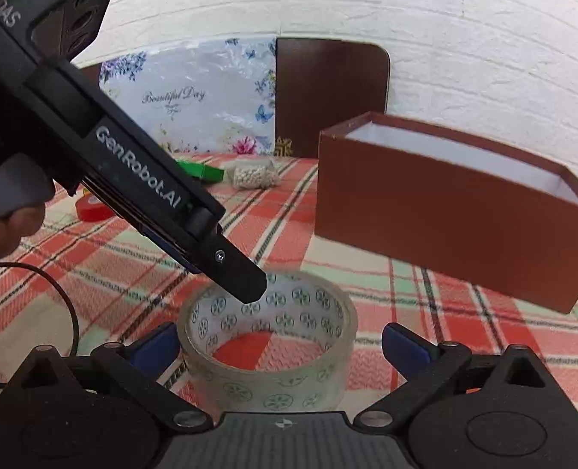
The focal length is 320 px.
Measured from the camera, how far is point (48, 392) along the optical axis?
0.05 meters

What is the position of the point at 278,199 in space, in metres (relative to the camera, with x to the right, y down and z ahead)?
(-0.014, -0.047, 0.429)

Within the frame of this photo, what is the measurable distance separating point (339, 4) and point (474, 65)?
0.28m

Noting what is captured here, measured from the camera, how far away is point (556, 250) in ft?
0.69

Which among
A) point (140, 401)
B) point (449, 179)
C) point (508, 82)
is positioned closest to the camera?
point (140, 401)

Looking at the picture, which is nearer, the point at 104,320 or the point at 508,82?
the point at 104,320

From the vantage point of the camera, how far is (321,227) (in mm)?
333

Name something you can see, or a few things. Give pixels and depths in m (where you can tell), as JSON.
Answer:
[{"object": "red roll", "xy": [93, 208], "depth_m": 0.370}, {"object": "open brown box", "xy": [452, 223], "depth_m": 0.259}, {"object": "brown lid", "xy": [328, 95], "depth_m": 0.527}, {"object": "clear tape roll", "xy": [268, 343]}]

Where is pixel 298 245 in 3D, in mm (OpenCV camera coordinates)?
(10, 11, 327)

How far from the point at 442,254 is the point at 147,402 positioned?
28.1 cm

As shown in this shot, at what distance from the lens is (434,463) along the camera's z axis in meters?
0.04

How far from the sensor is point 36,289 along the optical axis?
243mm

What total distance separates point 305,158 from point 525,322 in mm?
462

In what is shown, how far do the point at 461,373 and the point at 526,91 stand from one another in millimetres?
639

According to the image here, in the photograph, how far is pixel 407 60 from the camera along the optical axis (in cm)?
49.0

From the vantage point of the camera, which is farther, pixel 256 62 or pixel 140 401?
pixel 256 62

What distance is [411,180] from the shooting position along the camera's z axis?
0.26 meters

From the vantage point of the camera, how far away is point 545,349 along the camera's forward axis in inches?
7.47
